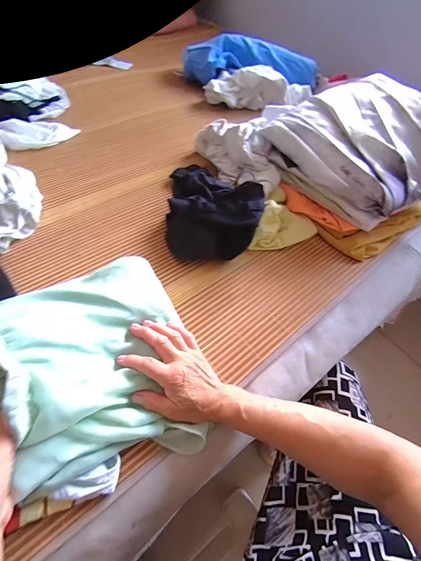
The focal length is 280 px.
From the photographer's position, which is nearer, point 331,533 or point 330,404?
point 331,533

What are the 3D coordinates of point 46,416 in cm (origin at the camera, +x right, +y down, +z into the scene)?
(-16.5, 13.6, 27.9)

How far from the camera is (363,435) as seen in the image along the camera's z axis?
0.925 feet

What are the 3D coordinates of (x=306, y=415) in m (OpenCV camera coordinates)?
(0.107, 0.151, 0.311)

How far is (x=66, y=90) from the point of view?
911mm

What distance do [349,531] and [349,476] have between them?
14.3cm

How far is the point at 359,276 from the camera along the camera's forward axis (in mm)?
510

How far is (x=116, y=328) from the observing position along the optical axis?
0.368 m

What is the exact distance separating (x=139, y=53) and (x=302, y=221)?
118.2 cm

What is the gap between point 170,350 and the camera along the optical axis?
357 millimetres

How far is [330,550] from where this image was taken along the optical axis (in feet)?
1.111

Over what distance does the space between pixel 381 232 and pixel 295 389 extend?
1.211 feet

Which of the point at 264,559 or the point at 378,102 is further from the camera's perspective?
the point at 378,102

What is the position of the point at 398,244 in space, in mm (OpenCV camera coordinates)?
(390, -75, 577)

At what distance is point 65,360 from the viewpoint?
0.315m

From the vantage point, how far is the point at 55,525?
0.940 feet

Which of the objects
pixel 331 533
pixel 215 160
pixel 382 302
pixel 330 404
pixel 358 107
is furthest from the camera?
pixel 215 160

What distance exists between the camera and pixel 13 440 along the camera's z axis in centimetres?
26.2

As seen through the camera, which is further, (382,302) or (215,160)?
(215,160)

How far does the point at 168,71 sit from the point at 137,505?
1.328m

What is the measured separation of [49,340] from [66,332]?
21mm

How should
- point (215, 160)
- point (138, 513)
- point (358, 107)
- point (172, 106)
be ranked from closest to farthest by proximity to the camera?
point (138, 513)
point (358, 107)
point (215, 160)
point (172, 106)

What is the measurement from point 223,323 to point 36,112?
2.839 ft
